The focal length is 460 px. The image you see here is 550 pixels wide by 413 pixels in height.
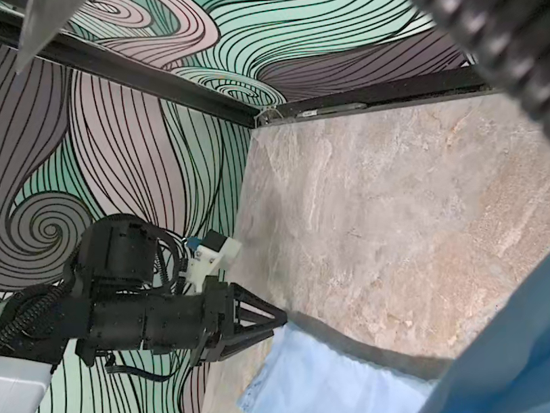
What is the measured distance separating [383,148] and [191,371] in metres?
0.501

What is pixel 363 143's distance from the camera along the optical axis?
0.535m

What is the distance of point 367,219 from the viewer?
507mm

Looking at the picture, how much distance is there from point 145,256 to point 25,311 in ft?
0.368

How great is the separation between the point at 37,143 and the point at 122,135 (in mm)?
101

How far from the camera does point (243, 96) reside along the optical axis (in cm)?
76.4

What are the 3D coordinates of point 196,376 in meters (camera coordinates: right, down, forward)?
(-0.116, 0.261, 0.806)

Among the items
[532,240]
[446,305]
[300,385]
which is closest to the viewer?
[532,240]

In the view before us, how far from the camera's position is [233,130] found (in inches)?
32.42

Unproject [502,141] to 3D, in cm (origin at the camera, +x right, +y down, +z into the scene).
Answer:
(20.3, -5.5, 37.2)

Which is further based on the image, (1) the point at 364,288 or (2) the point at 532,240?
(1) the point at 364,288

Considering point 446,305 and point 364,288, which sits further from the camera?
point 364,288

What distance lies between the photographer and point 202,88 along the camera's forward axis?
2.519 ft

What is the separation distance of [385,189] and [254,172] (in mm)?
298

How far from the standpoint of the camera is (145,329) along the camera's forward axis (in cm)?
53.2

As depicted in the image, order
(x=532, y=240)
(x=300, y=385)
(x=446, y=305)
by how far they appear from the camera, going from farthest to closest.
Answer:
(x=300, y=385)
(x=446, y=305)
(x=532, y=240)

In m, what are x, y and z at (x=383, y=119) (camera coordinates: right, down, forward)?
(0.127, -0.094, 0.513)

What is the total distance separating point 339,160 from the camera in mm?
567

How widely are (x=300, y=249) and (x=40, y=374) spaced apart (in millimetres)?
285

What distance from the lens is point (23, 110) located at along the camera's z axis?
68.4 centimetres

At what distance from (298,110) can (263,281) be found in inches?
9.48

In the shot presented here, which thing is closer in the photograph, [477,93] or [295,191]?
[477,93]

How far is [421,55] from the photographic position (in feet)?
1.505
